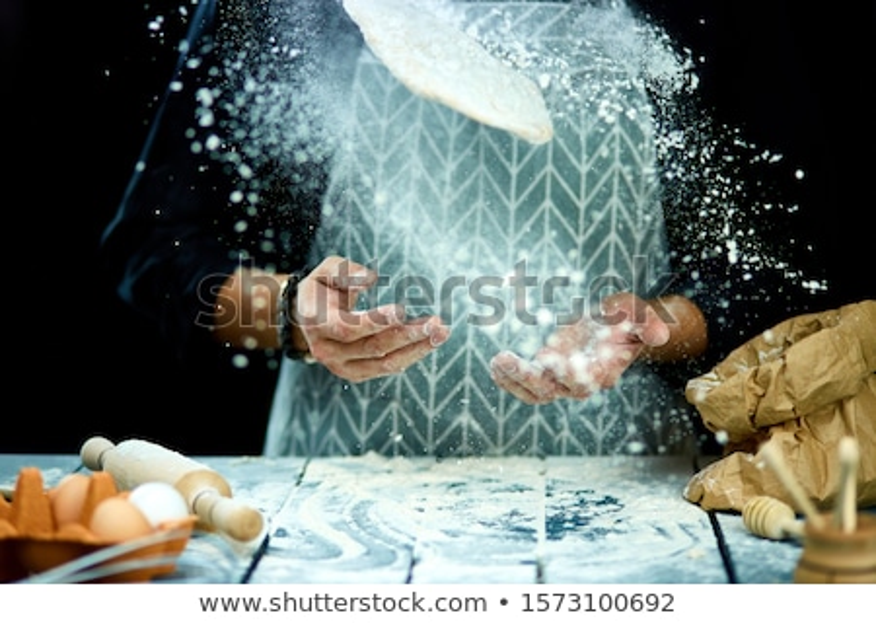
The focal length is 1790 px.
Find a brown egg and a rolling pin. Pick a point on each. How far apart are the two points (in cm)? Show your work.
Brown egg: at (119, 520), depth ≈ 152.5 cm
Rolling pin: at (178, 476), depth ≈ 168.9 cm
Offset across the image ≈ 3.5 cm
Depth offset = 168.9 − 152.5 = 16.4 cm
Straight-line distance = √(offset across the image² + depth offset²) = √(3.5² + 16.4²) = 16.8 cm
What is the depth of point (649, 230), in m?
2.04
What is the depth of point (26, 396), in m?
2.44
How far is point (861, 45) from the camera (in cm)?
204.1
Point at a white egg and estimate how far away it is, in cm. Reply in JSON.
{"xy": [158, 503], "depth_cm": 156.5}
